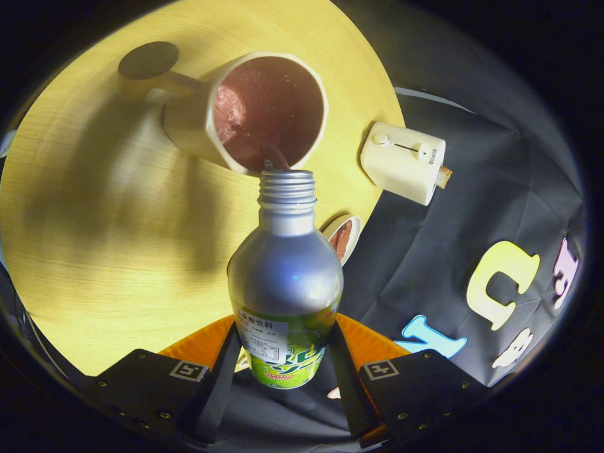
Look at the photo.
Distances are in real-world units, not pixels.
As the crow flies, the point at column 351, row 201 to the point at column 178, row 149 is 39 cm.
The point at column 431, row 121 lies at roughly 61 cm from the camera.
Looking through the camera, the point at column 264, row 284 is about 9 cm away.
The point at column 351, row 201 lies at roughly 48 cm from the camera.
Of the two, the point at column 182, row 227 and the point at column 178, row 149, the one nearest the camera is the point at column 178, row 149.
